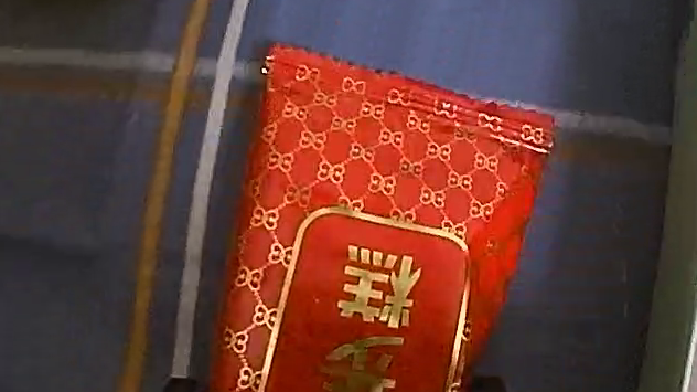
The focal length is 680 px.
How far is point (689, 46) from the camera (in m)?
0.127
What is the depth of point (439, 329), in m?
0.118
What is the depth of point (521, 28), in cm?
14.2
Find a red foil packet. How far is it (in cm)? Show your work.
Position in the image: (389, 192)
Endpoints: (220, 336), (463, 391)
Apparent size = sqrt((463 - 220)^2 + (391 - 336)^2) = 249 px
Actual size: about 4.4 cm
Distance from the camera = focal length * actual size / apparent size = 680 * 4.4 / 249 = 12.0 cm
